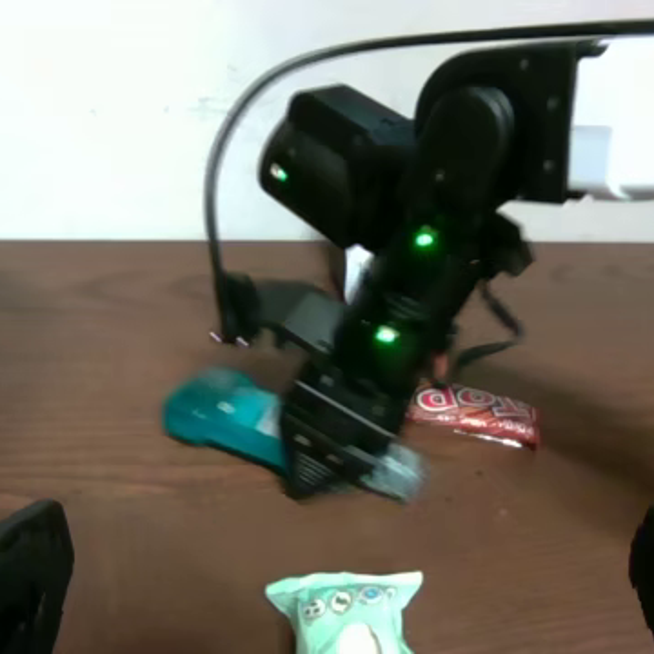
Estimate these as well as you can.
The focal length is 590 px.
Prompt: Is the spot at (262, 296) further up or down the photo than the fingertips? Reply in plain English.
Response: The spot at (262, 296) is further up in the photo.

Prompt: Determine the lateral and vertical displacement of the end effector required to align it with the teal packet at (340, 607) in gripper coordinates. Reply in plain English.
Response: The in-plane displacement from the gripper axis to the teal packet at (340, 607) amounts to 0.003 m to the left and 0.191 m down.

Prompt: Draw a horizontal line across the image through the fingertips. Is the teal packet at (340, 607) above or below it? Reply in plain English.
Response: The teal packet at (340, 607) appears below the fingertips in the image.

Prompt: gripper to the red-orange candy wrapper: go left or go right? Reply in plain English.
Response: Measured against the claw, the red-orange candy wrapper lies right.

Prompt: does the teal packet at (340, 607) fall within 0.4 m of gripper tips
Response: yes

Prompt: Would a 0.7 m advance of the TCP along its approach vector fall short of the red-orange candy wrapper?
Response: no

